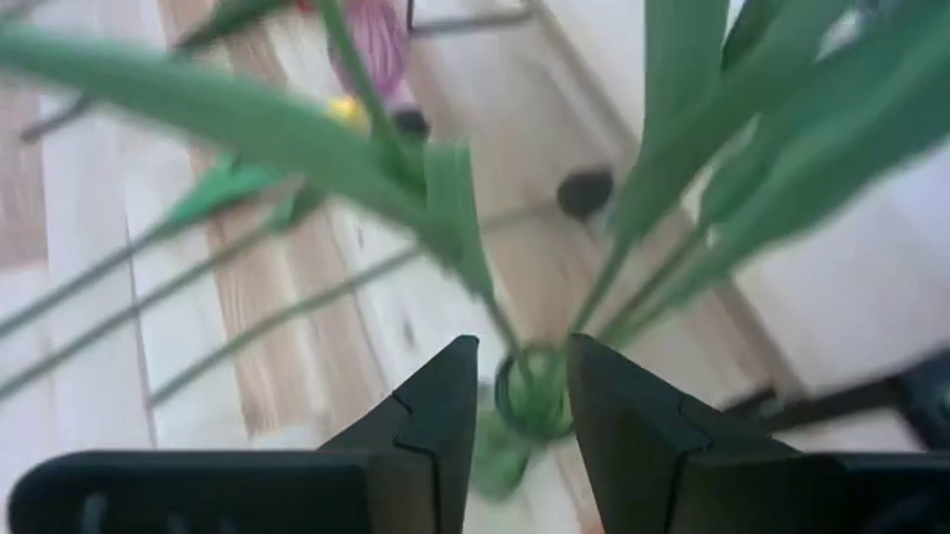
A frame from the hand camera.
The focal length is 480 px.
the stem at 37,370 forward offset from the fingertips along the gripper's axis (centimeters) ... 12.9
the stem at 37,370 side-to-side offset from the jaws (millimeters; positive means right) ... -251
